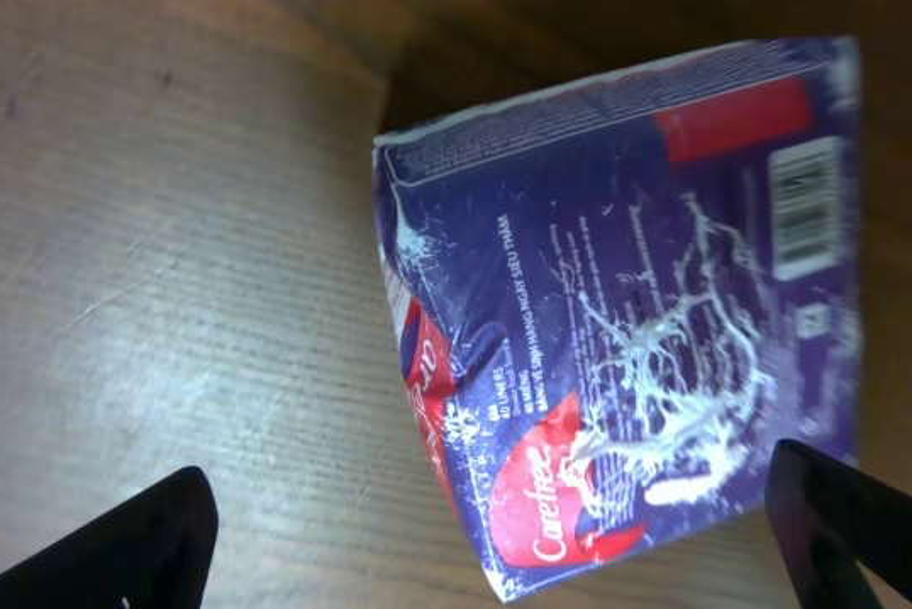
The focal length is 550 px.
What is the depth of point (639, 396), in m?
0.13
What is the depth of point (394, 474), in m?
0.20
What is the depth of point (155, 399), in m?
0.17
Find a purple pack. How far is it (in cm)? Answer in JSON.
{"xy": [617, 212], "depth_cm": 12.3}
